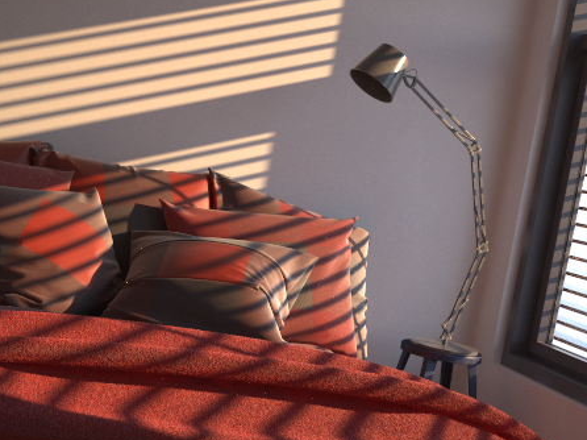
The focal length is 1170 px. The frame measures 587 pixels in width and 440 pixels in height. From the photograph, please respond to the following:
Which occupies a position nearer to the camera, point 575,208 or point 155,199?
point 155,199

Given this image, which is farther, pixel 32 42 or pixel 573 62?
pixel 573 62

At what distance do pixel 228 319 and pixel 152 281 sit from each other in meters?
0.28

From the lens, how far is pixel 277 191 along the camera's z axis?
483 cm

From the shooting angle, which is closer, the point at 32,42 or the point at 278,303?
the point at 278,303

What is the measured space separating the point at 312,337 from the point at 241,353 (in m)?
0.98

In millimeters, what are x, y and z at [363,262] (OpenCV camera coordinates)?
(284, 173, 4683)

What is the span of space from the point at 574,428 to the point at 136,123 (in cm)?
206

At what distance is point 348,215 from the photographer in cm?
494

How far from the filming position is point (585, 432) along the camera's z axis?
4.22 meters

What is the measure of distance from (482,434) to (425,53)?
7.78ft

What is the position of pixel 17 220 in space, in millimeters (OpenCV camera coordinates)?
(-876, 4, 3767)

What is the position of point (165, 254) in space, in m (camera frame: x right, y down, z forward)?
(-0.42, 0.12, 3.86)

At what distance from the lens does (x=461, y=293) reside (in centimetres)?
468

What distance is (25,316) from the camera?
2984mm

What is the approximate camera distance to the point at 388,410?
2.94 metres

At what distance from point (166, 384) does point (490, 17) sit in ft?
9.30

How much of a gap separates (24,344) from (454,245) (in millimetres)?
2819

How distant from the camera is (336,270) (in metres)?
4.22

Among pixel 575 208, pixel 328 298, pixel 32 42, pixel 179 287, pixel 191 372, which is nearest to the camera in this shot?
pixel 191 372

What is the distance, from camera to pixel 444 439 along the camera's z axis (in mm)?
2830

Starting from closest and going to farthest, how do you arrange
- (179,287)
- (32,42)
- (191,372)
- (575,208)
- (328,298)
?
1. (191,372)
2. (179,287)
3. (328,298)
4. (32,42)
5. (575,208)

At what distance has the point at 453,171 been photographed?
5.06 meters
